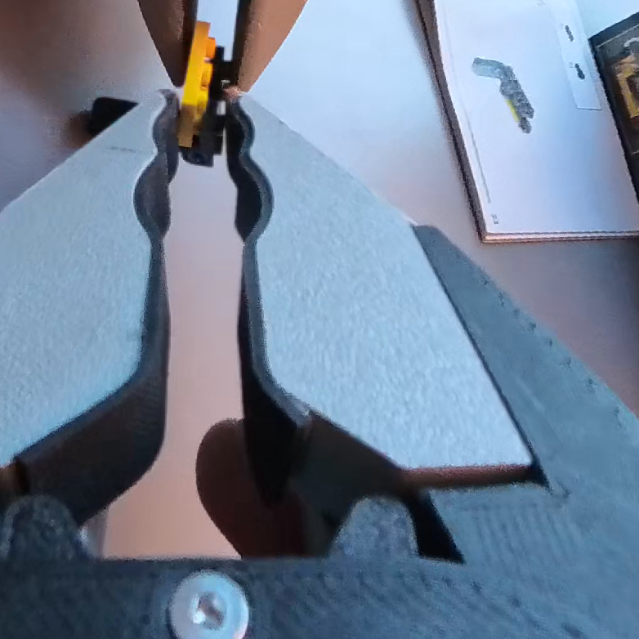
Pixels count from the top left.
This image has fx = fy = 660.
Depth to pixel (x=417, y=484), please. 0.071 m.
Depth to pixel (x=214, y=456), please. 0.109 m.
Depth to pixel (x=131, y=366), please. 0.074 m.
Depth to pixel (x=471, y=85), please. 0.248 m.
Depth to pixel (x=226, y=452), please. 0.109 m.
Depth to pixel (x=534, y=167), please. 0.261 m.
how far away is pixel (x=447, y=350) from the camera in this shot 0.083 m.
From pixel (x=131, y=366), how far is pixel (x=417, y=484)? 0.032 m.
